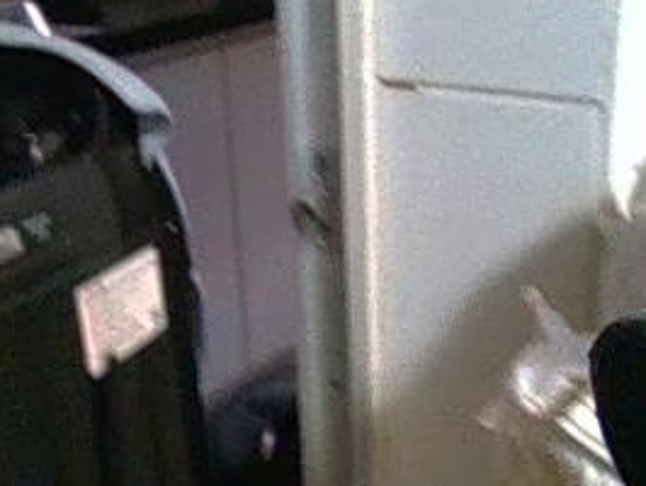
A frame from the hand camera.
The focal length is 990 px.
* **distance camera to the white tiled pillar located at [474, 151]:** 496 mm
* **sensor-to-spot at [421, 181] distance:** 520 mm
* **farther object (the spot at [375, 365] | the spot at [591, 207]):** The spot at [375, 365]
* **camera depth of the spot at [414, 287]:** 547 mm
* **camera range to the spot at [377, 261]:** 555 mm
